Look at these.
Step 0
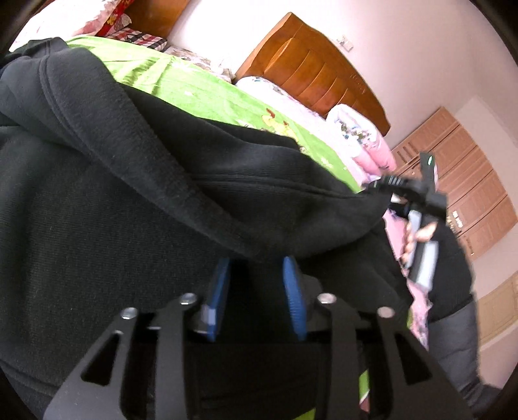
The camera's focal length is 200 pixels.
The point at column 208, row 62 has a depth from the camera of 107.1 cm.
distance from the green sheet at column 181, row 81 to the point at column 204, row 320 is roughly 34.8 cm
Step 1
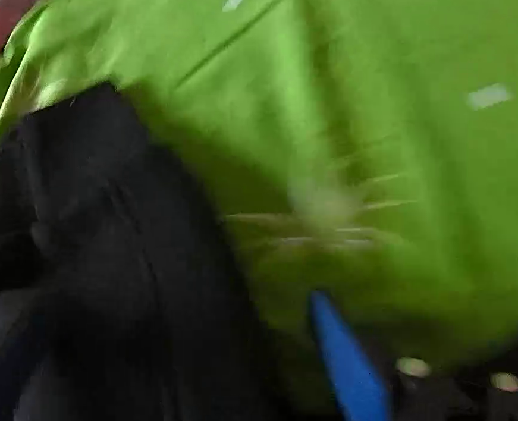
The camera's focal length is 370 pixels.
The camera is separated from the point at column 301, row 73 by 16.1 cm.
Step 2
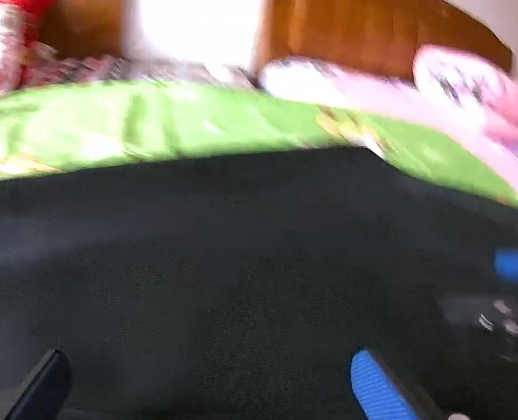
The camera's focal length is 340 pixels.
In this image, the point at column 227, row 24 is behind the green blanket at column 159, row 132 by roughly 111.5 cm.
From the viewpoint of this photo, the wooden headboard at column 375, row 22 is 143.7 cm away.
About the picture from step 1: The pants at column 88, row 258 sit 11.2 cm from the camera.
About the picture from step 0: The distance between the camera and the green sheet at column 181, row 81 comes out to 26.6 cm.
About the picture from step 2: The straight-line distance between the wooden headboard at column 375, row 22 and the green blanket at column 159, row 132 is 155.0 cm.
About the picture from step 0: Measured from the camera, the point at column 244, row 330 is 11.0 cm away.
